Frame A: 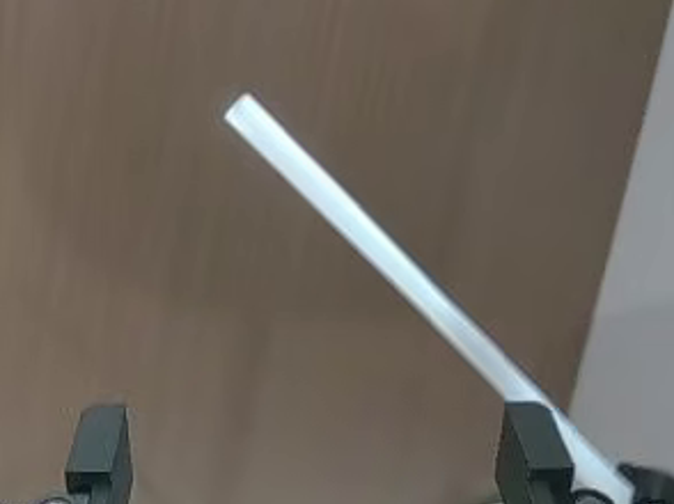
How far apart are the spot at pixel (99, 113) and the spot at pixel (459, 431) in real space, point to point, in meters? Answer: Roughly 0.453m
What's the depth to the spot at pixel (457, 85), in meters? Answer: Roughly 0.638m
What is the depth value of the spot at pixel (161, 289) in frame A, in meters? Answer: Roughly 0.498m
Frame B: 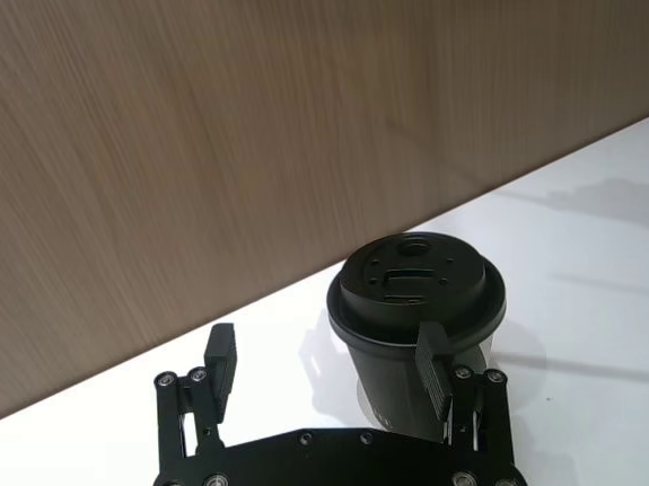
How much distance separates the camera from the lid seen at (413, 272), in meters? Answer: Roughly 0.211m
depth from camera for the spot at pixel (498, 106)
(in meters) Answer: Roughly 0.436m
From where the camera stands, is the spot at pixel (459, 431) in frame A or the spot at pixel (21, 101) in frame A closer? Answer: The spot at pixel (21, 101) in frame A
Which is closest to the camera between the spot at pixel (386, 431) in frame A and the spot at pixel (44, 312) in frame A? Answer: The spot at pixel (44, 312) in frame A
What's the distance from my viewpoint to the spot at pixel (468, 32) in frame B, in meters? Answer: Roughly 0.386m
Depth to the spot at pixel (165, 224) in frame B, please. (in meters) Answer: Roughly 0.333m
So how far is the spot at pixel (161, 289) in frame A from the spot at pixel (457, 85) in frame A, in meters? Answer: Roughly 0.266m
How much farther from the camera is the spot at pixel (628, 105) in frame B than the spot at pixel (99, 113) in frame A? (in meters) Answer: 0.094m
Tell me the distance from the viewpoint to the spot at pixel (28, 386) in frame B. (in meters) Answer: Roughly 0.335m
